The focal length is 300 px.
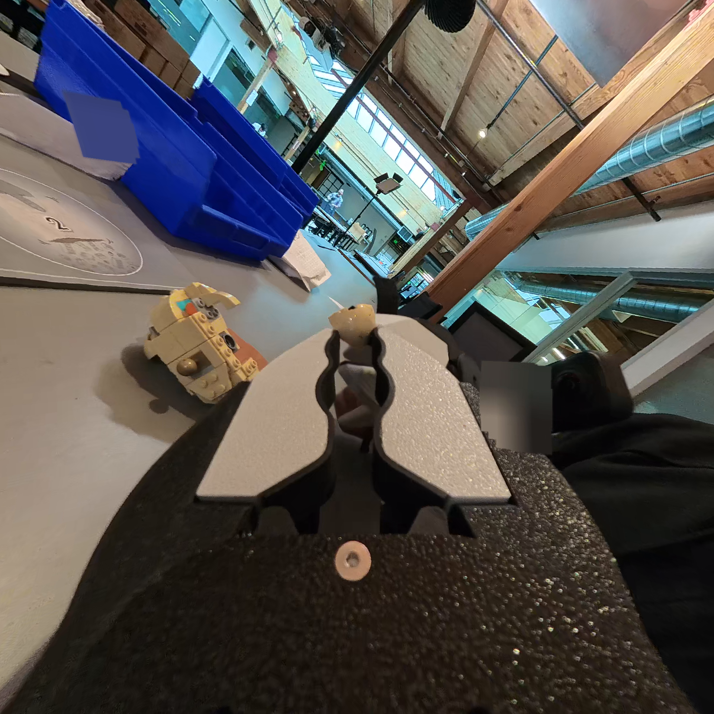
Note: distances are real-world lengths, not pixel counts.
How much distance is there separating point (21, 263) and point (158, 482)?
7.87 inches

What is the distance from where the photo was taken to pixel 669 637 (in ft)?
0.55

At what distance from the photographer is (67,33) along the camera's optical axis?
329mm

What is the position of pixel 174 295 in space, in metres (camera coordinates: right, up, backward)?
(-0.108, 0.036, -0.177)

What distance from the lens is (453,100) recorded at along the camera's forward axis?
4.17m

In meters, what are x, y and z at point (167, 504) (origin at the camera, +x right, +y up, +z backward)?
(-0.038, -0.030, -0.061)

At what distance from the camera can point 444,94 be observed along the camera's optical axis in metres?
4.55

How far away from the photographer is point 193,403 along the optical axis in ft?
0.63

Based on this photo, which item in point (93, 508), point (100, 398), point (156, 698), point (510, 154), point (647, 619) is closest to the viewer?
point (156, 698)

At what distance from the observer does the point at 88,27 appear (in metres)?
0.32

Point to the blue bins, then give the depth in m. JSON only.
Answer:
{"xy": [174, 162], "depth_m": 0.319}

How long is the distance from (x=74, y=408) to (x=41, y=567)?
6.8 centimetres

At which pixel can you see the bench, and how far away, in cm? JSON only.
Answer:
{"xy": [58, 405], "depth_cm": 13.6}

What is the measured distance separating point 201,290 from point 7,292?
0.301 ft

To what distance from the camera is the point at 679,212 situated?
8.975 feet

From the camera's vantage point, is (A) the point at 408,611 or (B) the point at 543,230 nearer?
(A) the point at 408,611

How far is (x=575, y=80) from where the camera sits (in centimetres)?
291.6

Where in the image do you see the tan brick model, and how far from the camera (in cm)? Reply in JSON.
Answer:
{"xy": [197, 347], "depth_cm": 17.5}

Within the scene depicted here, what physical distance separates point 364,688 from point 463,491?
3.6 centimetres
